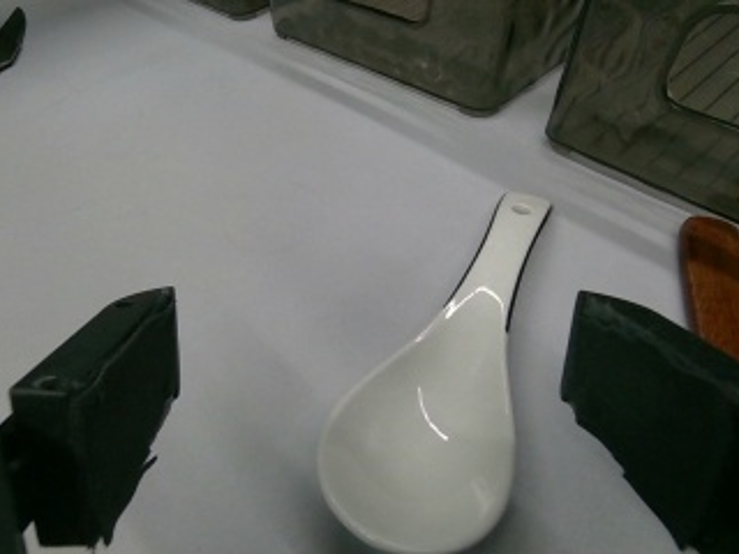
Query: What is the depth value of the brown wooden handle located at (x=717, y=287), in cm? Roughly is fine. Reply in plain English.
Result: The distance from the camera to the brown wooden handle located at (x=717, y=287) is 16 centimeters.
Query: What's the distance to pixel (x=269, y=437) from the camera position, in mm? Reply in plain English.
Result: The camera sees pixel (x=269, y=437) at a depth of 132 millimeters.
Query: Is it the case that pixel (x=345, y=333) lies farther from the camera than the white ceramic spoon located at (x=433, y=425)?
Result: Yes.
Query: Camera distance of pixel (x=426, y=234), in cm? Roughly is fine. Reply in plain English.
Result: From the viewpoint of this photo, pixel (x=426, y=234) is 18 centimeters away.
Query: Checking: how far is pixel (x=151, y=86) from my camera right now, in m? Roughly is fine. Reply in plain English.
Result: Measured from the camera, pixel (x=151, y=86) is 0.26 meters away.
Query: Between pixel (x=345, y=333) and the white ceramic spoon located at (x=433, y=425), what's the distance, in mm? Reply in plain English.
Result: Taking depth into account, pixel (x=345, y=333) and the white ceramic spoon located at (x=433, y=425) are 42 millimeters apart.
